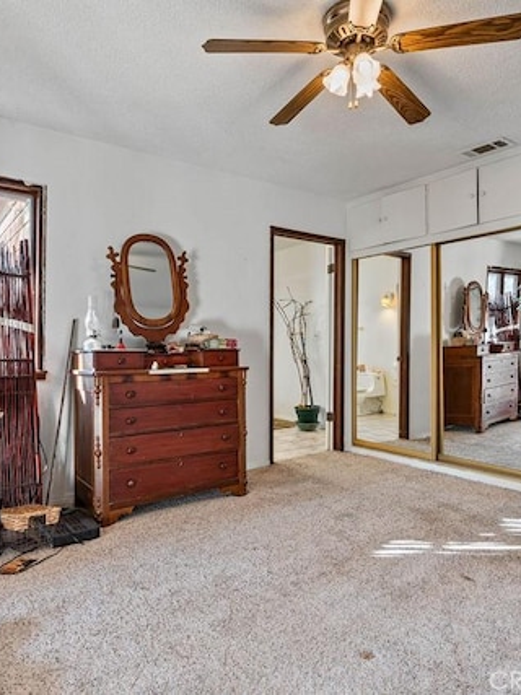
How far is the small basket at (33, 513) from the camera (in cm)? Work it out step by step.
Edges: (0, 522), (61, 512)
Actual span ≈ 33.9 cm
Span in the image = √((61 - 0)² + (522 - 512)²) = 62 px
Focal length ≈ 480 px
Depth = focal length × actual span / span in the image = 480 × 33.9 / 62 = 262.5 cm
